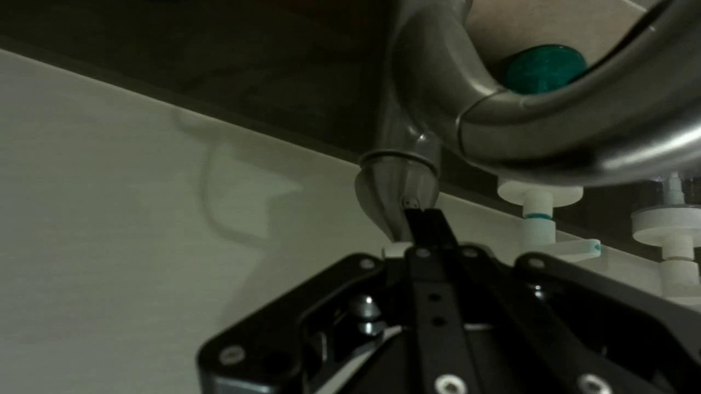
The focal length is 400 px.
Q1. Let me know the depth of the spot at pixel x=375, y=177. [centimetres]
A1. 22.9 centimetres

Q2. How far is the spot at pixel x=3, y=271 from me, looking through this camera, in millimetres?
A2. 270 millimetres

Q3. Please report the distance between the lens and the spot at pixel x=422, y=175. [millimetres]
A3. 227 millimetres

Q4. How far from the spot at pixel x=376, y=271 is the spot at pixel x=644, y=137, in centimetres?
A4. 7.4 centimetres

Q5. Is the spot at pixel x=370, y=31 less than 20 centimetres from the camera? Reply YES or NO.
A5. NO

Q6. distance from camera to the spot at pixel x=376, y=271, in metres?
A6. 0.118 metres

